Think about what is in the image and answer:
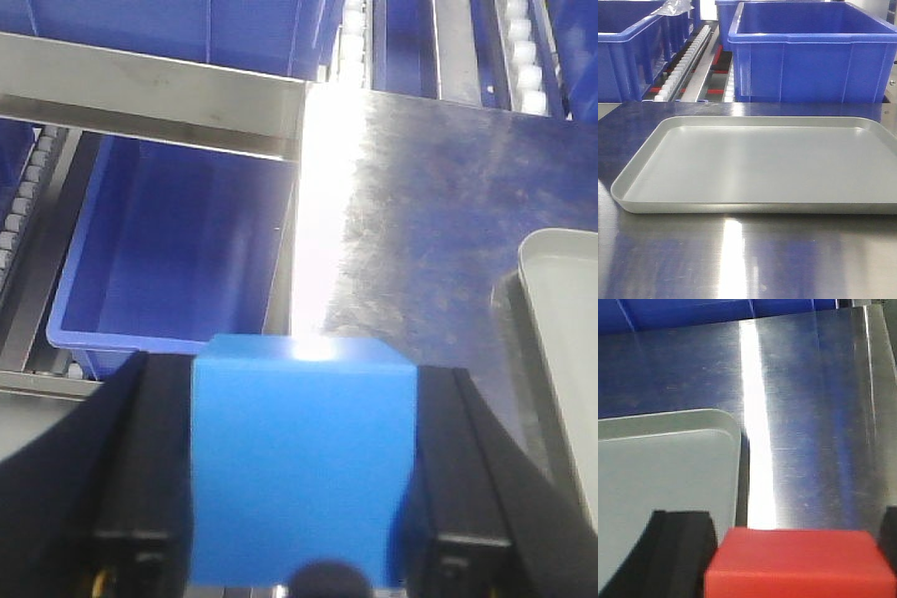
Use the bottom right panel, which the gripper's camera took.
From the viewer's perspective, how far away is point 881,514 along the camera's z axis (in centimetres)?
36.9

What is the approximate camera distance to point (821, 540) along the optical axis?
0.362ft

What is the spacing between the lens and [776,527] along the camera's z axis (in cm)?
38.1

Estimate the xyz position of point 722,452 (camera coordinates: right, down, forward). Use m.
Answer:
(-0.020, 0.003, 0.435)

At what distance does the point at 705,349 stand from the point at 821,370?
12.6 cm

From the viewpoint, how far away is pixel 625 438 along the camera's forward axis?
469 millimetres

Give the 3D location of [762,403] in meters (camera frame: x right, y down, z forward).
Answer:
(0.012, -0.040, 0.465)

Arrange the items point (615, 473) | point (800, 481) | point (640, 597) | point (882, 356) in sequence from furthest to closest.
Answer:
point (882, 356)
point (615, 473)
point (800, 481)
point (640, 597)

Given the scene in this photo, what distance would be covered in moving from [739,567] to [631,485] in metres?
0.349

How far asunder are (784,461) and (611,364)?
9.10 inches

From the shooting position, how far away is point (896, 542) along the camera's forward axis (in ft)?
0.330

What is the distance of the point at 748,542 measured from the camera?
0.107 meters

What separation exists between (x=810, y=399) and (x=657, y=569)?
372mm

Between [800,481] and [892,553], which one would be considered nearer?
[892,553]

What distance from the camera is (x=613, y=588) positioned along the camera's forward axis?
3.63 inches

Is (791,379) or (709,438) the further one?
(791,379)

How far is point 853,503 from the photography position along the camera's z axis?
380 millimetres

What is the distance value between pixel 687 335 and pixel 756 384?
0.116 metres

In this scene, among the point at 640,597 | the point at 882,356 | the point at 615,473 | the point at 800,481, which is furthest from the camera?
the point at 882,356

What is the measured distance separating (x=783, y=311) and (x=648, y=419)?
0.652ft

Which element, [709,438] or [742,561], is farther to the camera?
[709,438]

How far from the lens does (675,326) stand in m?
0.582

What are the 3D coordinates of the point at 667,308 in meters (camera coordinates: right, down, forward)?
(-0.085, -0.149, 0.562)
